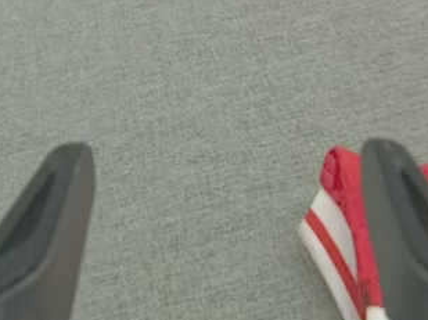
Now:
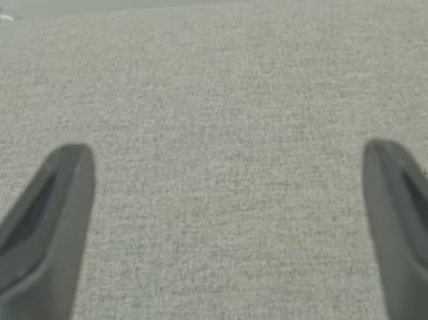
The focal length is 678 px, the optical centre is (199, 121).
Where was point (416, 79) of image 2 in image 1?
[376, 15]
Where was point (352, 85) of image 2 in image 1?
[307, 34]
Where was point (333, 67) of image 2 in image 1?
[278, 12]
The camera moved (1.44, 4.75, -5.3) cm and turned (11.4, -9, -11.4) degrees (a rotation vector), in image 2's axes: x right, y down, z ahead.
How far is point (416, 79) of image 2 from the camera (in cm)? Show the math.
Same point in image 1: (376, 15)
Lens distortion: small
With the camera's turn undone = (376, 15) rotated by (-11.4, 9, 11.4) degrees = (499, 198)
Disparity in y = 198 - 79 = 119 px
Pixels from centre = 198 - 121 = 77 px
Depth = (focal length * move down - pixels from centre * move ahead) / disparity = (678 * 4.75 - 77 * (-5.3)) / 119 = (3220.5 - (-408.1)) / 119 = 3628.6 / 119 = 30.5 cm
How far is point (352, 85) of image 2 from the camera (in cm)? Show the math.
Same point in image 1: (307, 34)
Lens distortion: small
With the camera's turn undone = (307, 34) rotated by (-11.4, 9, 11.4) degrees = (421, 203)
Disparity in y = 203 - 85 = 118 px
Pixels from centre = 203 - 121 = 82 px
Depth = (focal length * move down - pixels from centre * move ahead) / disparity = (678 * 4.75 - 82 * (-5.3)) / 118 = (3220.5 - (-434.6)) / 118 = 3655.1 / 118 = 31.0 cm
